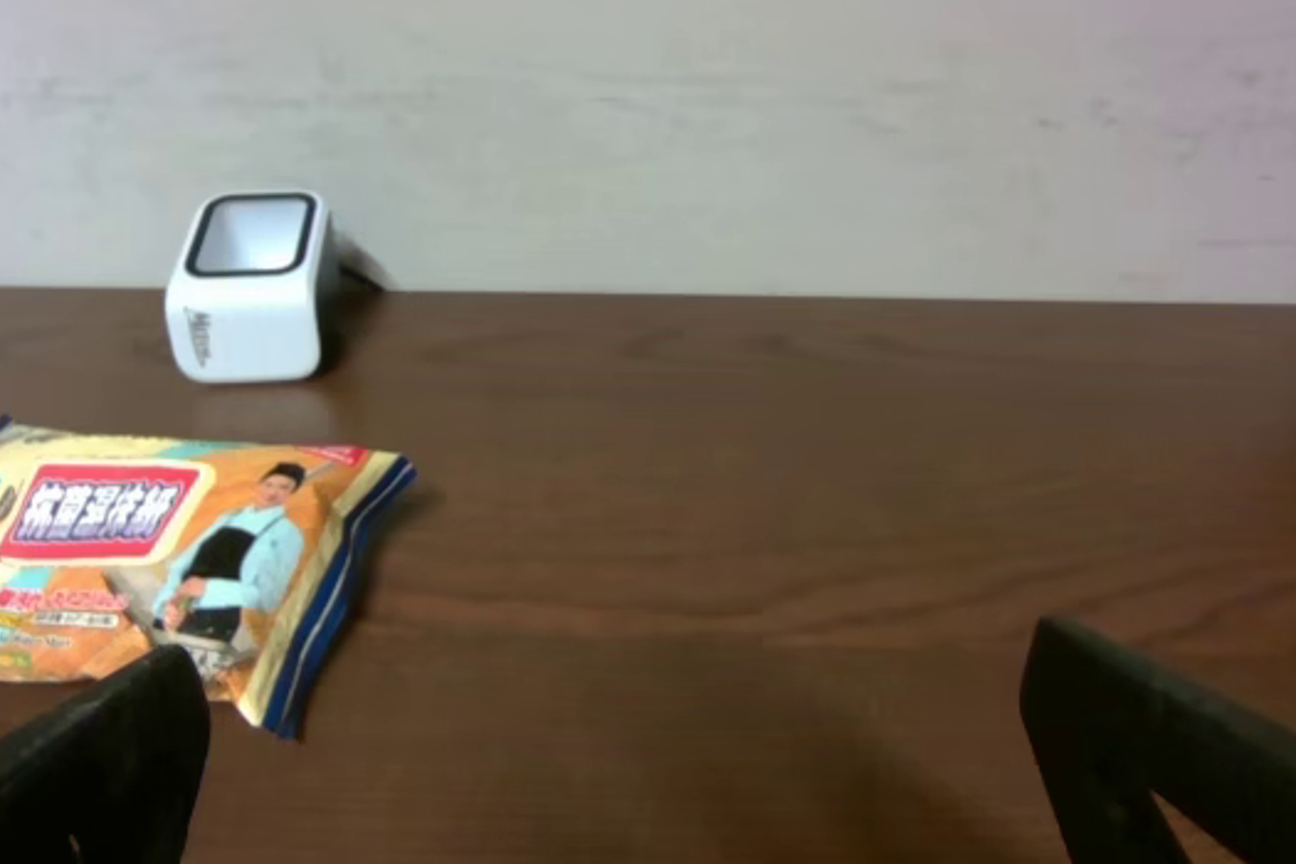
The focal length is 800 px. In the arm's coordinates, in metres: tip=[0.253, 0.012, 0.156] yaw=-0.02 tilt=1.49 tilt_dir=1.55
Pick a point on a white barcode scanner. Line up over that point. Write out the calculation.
White barcode scanner: pixel (255, 280)
Spot straight below the gripper: below the picture
Error right in the picture ≈ -0.205 m
Error up in the picture ≈ 0.380 m
Picture right, in the arm's axes = (cos(yaw), sin(yaw)) = (cos(-0.02), sin(-0.02)) = (1.000, -0.020)
Picture up, in the arm's axes = (-sin(yaw), cos(yaw)) = (0.020, 1.000)
Move = error right × picture right + error up × picture up = -0.205 × (1.000, -0.020) + 0.380 × (0.020, 1.000) = (-0.197, 0.384) m
Target = tip + move = (0.253, 0.012) + (-0.197, 0.384) = (0.056, 0.396) m
Distance to move = √((-0.197)² + 0.384²) = 0.432 m
Lined up to begin with (within 0.02 m)? 0.432 ≥ 0.02, so no
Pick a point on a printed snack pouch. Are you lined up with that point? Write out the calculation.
Printed snack pouch: pixel (80, 551)
Spot straight below the gripper: below the picture
Error right in the picture ≈ -0.203 m
Error up in the picture ≈ 0.175 m
Picture right, in the arm's axes = (cos(yaw), sin(yaw)) = (cos(-0.02), sin(-0.02)) = (1.000, -0.020)
Picture up, in the arm's axes = (-sin(yaw), cos(yaw)) = (0.020, 1.000)
Move = error right × picture right + error up × picture up = -0.203 × (1.000, -0.020) + 0.175 × (0.020, 1.000) = (-0.200, 0.179) m
Target = tip + move = (0.253, 0.012) + (-0.200, 0.179) = (0.053, 0.191) m
Distance to move = √((-0.200)² + 0.179²) = 0.268 m
Lined up (within 0.02 m)? 0.268 ≥ 0.02, so no
